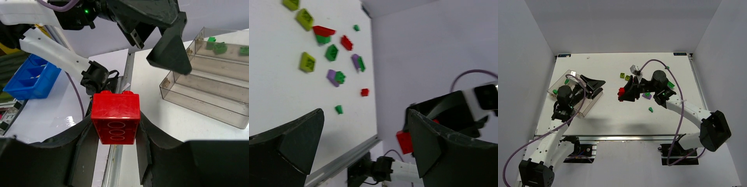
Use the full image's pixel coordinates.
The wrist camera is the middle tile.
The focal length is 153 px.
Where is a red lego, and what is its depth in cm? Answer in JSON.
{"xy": [405, 141], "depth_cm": 22.2}
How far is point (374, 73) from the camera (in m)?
0.934
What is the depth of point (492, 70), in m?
0.702
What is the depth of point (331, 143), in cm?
50.0
